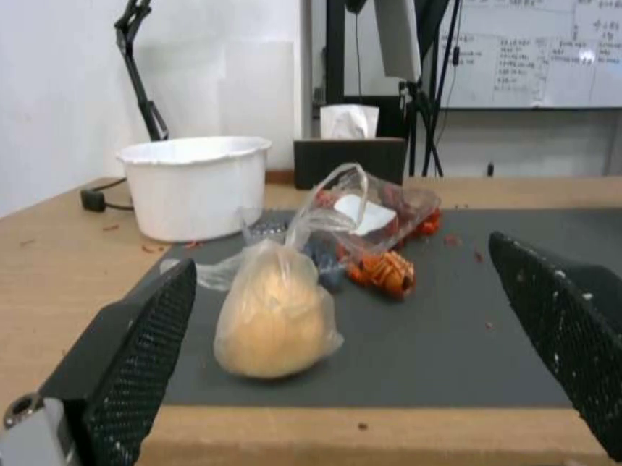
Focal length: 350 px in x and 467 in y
Range to the white bowl at pixel x=193, y=183? Use inches. Leave out the unit. 18.0
Range to the tan bun at pixel x=276, y=316? Use inches. Leave out the unit. 9.5
Range to pixel x=247, y=317? Use inches. Leave out the unit. 9.5
Range to pixel x=381, y=74? Use inches. Leave out the unit. 100.0
Range to pixel x=85, y=304? Use inches. Leave out the unit. 14.4
